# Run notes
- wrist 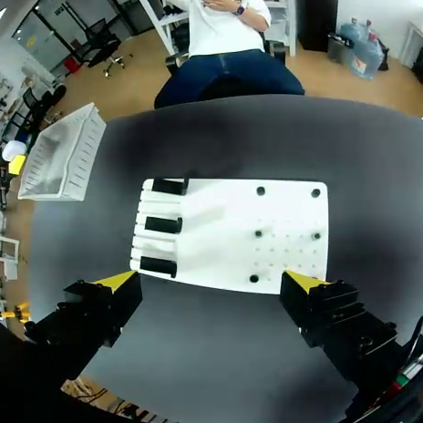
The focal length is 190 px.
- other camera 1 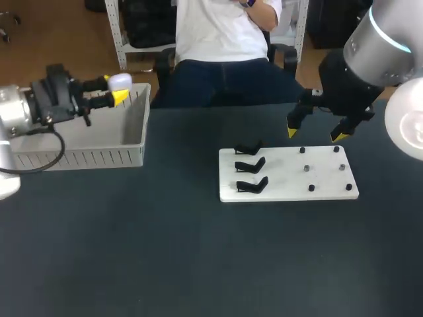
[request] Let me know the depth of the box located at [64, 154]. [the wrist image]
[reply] 45.0 cm
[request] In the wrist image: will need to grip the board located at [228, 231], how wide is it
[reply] 16.0 cm
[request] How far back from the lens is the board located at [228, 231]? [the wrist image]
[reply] 26.8 cm
